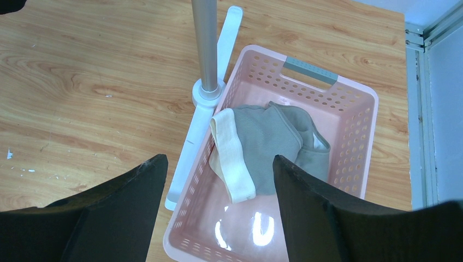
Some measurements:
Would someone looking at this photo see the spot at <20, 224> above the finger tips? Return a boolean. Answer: False
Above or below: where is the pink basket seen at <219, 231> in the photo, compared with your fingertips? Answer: Below
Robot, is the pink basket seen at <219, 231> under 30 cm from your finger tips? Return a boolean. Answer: True
